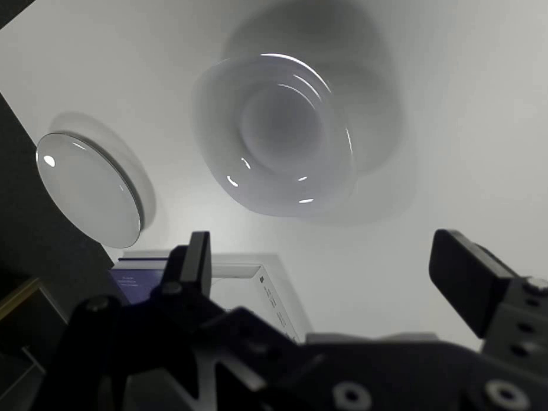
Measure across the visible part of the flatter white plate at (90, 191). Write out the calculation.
Physical size ~ 25.5 cm
Edges: (39, 141), (137, 238)
Size in the image = sqrt((137 - 39)**2 + (238 - 141)**2) = 138 px
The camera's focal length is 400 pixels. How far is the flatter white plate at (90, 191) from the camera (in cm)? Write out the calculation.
Distance = focal length * physical size / size in the image = 400 * 25.5 / 138 = 73.9 cm
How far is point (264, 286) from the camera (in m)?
0.666
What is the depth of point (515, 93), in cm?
36.6
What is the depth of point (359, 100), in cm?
44.0
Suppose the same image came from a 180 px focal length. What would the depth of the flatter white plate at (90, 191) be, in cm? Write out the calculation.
Distance = focal length * physical size / size in the image = 180 * 25.5 / 138 = 33.3 cm
